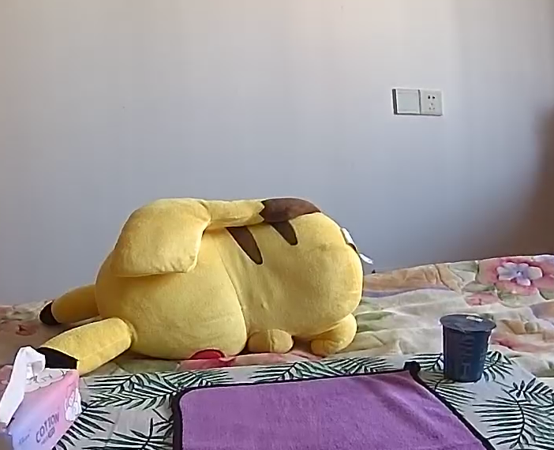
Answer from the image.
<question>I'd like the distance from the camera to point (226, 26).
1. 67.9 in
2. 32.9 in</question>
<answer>1. 67.9 in</answer>
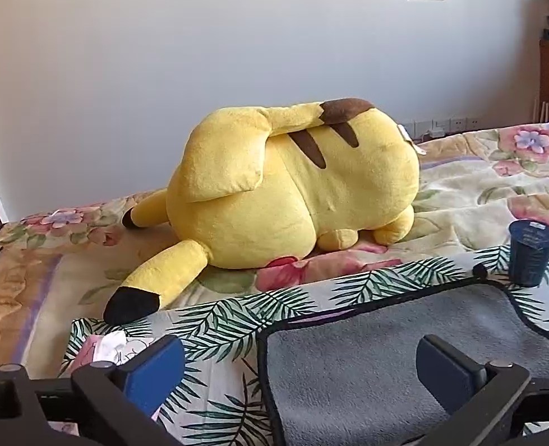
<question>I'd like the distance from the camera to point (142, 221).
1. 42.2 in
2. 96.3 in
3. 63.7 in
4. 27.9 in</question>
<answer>4. 27.9 in</answer>
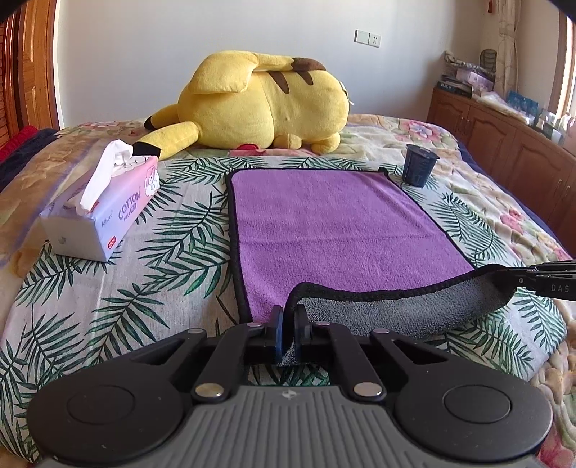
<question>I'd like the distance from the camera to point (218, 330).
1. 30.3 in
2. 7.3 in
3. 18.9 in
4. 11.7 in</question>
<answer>2. 7.3 in</answer>
